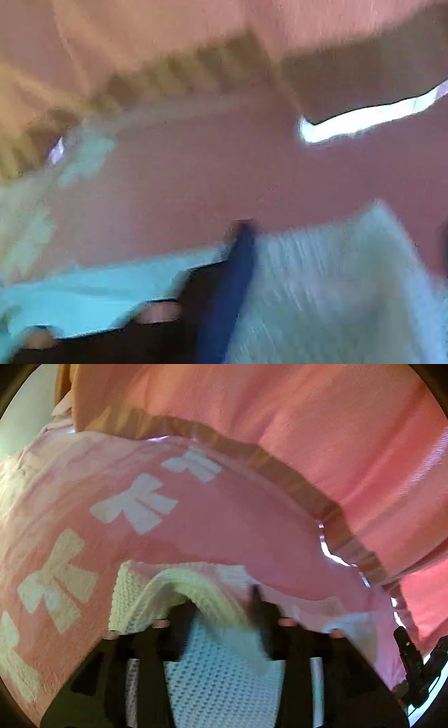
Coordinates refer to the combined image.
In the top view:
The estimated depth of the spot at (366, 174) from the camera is 10.9 inches.
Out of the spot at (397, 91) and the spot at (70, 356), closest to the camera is the spot at (70, 356).
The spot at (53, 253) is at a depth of 17.3 inches.
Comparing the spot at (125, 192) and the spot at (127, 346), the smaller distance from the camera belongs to the spot at (127, 346).
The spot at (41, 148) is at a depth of 23.0 inches.
